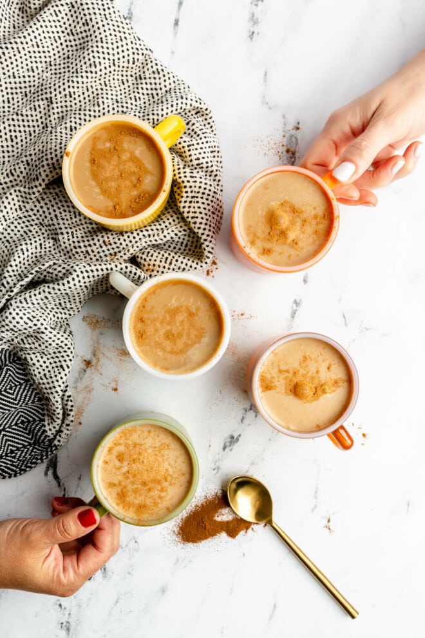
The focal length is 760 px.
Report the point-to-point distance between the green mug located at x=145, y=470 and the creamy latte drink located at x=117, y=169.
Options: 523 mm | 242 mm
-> 242 mm
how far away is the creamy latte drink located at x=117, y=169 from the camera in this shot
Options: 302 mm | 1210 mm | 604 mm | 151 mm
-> 604 mm
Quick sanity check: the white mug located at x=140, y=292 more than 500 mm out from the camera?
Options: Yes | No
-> Yes
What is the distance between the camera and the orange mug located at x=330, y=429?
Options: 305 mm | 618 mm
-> 618 mm
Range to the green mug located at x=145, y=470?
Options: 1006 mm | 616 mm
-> 616 mm
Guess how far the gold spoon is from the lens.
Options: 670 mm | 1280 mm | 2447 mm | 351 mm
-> 670 mm
